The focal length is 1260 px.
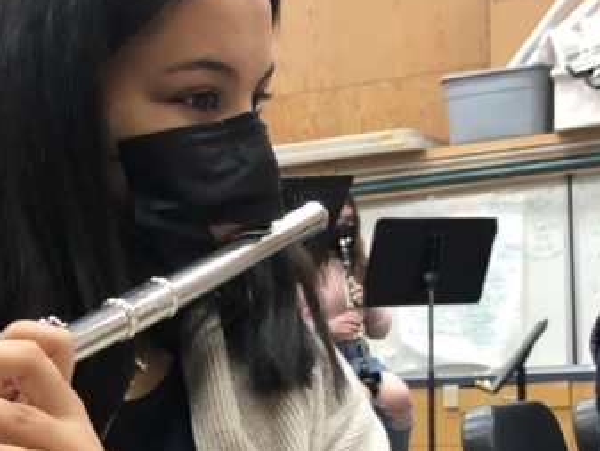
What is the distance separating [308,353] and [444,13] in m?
5.74

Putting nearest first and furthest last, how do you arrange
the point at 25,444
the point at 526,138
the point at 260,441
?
the point at 25,444 < the point at 260,441 < the point at 526,138

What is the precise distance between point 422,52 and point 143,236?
574 cm

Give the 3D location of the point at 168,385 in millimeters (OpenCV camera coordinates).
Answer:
(-99, 121, 953)

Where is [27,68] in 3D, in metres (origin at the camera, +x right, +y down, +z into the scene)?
(-0.19, -0.11, 0.89)

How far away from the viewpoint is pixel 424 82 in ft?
21.5

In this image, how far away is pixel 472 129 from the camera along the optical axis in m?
5.92

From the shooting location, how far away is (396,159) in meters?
6.03

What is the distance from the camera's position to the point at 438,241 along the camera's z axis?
13.7ft

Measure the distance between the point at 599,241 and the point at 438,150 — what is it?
80cm

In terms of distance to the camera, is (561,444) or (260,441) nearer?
(260,441)

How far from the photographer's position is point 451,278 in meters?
4.26

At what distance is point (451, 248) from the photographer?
13.9ft

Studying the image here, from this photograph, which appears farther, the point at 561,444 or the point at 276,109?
the point at 276,109

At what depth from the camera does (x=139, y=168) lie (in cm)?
93

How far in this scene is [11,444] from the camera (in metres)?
0.63

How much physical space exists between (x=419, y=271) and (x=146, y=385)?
3269 millimetres

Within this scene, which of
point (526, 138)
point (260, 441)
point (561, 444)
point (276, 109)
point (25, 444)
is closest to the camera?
point (25, 444)

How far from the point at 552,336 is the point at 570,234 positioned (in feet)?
1.49

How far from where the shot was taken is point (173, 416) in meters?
0.94

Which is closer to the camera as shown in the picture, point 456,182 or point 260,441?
point 260,441

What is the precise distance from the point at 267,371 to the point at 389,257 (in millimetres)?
3184

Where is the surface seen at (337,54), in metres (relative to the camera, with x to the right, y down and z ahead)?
(0.18, -0.89, 6.82)
